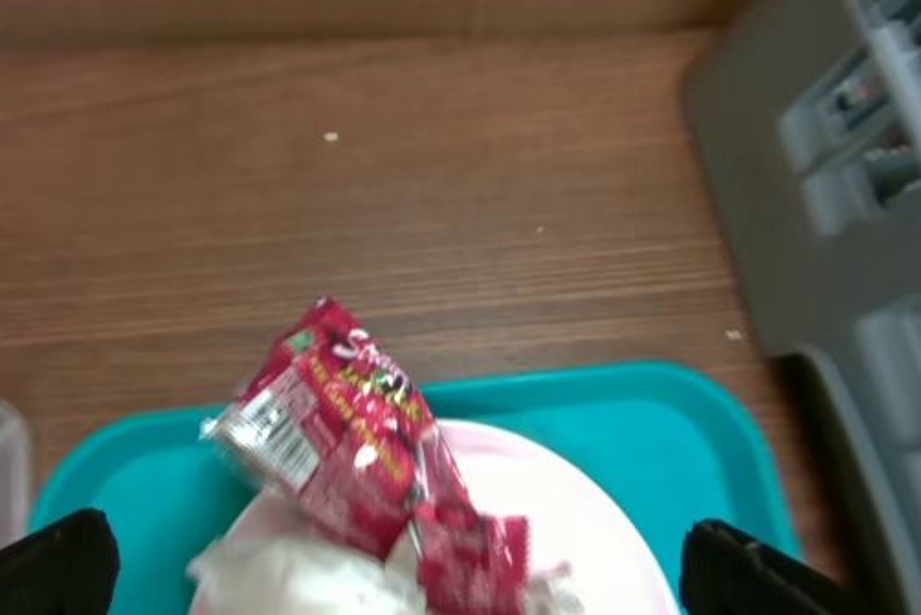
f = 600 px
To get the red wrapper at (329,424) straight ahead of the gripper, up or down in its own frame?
You'd move down.

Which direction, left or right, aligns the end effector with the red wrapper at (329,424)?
I'd say left.

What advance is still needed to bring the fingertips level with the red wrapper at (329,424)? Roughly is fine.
I'd say 0.11 m.

